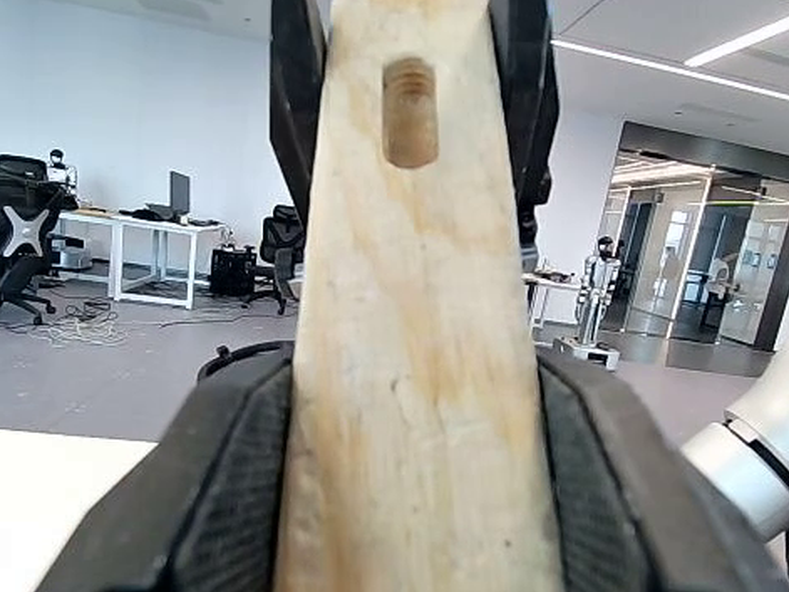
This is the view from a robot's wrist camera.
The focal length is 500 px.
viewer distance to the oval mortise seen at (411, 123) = 10.4 centimeters
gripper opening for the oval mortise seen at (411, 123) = 1.1 centimeters
